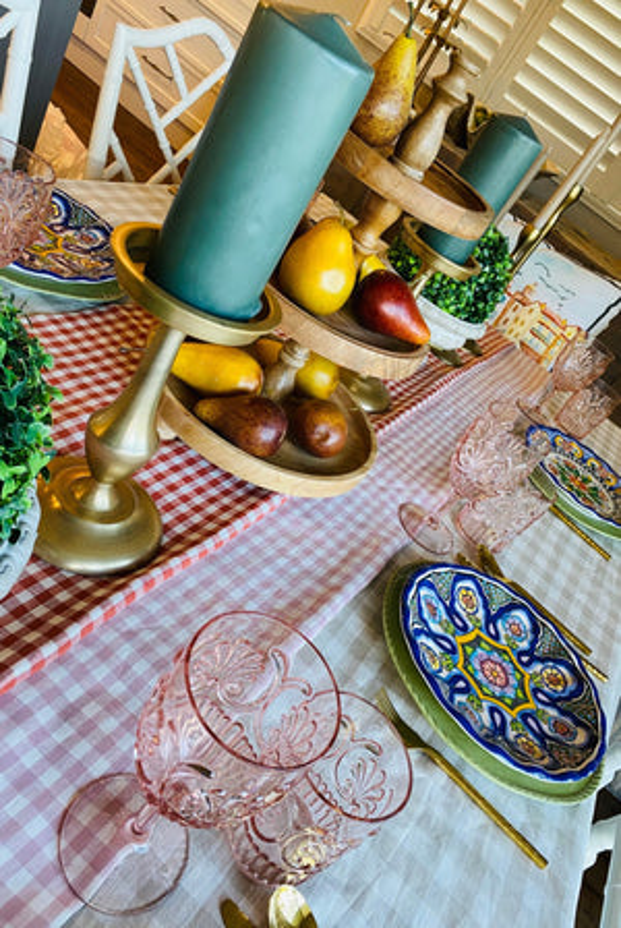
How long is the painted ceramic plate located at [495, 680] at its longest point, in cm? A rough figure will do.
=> 21
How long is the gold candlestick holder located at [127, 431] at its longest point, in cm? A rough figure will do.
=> 20
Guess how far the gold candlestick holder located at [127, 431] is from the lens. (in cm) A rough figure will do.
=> 58
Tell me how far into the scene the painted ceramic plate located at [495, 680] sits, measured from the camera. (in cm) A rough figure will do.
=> 77
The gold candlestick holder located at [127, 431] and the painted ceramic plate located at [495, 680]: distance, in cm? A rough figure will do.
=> 35
